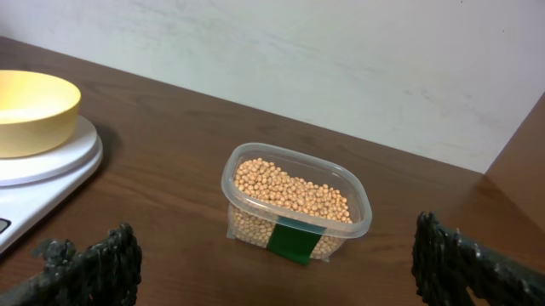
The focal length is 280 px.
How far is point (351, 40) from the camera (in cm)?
54.5
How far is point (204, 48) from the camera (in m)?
0.56
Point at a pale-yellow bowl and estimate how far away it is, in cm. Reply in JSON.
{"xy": [40, 97], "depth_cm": 31.5}
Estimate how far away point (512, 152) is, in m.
0.63
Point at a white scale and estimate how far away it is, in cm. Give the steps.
Position in the image: (43, 177)
Endpoints: (19, 158), (58, 203)
Span in pixels = sqrt((58 - 19)^2 + (203 - 158)^2) = 60 px
Actual span: about 5.6 cm
Distance from the camera = focal length * actual span / span in pixels = 280 * 5.6 / 60 = 26.1 cm
